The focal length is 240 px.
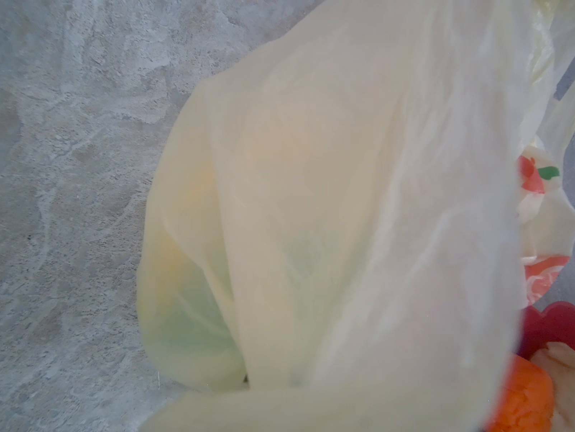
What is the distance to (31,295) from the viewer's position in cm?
13.3

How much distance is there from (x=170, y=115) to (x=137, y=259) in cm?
10.5

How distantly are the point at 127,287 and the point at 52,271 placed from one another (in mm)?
42

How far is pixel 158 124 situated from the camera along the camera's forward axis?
180mm

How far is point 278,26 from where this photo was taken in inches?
9.42

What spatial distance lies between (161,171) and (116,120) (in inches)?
1.91

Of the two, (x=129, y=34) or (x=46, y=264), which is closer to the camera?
(x=46, y=264)

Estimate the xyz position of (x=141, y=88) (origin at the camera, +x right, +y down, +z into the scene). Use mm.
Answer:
(-112, -91, 181)

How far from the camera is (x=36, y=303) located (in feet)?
0.44

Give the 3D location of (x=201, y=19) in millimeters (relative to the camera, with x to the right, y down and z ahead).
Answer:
(-75, -160, 212)

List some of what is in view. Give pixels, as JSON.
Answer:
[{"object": "bag", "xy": [346, 187]}]

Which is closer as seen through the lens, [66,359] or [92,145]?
[66,359]

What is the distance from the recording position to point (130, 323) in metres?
0.15

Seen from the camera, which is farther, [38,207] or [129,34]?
[129,34]

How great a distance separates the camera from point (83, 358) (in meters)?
0.14

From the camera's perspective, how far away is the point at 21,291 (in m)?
0.13

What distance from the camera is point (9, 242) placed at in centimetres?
13.4
